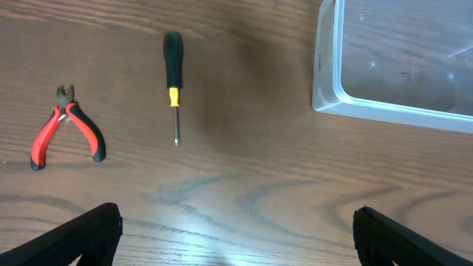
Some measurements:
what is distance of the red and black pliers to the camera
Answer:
30.5 centimeters.
